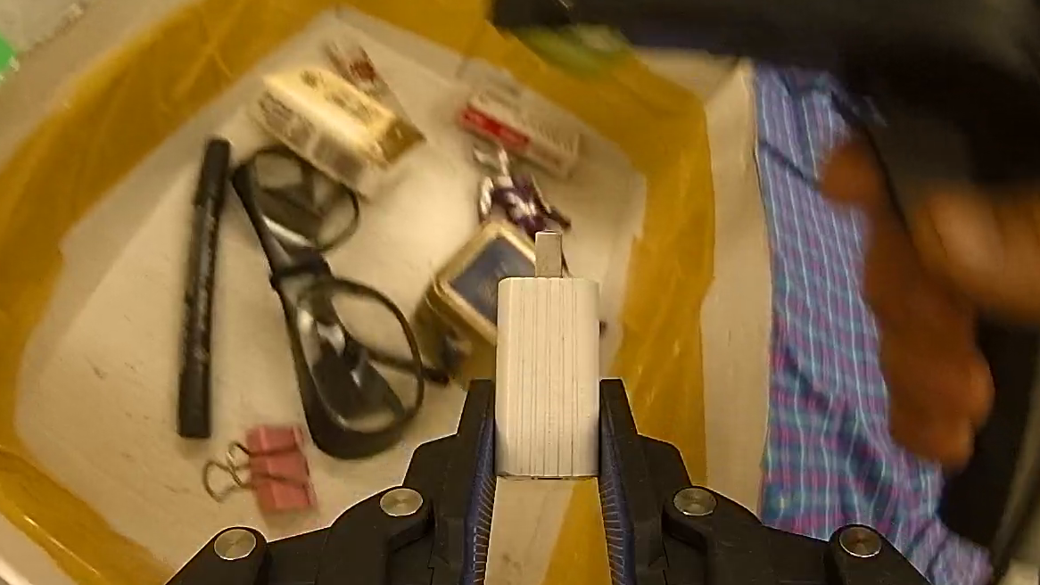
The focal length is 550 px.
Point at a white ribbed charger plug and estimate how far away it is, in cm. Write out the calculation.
Position in the image: (548, 366)
Endpoints: (496, 355), (599, 355)
Size in pixels = 599 - 496 = 103 px
Actual size ~ 2.1 cm
Depth = focal length * actual size / size in pixels = 550 * 2.1 / 103 = 11.2 cm
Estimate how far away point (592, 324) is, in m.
0.113
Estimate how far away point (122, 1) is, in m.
0.117
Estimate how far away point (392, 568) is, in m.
0.068
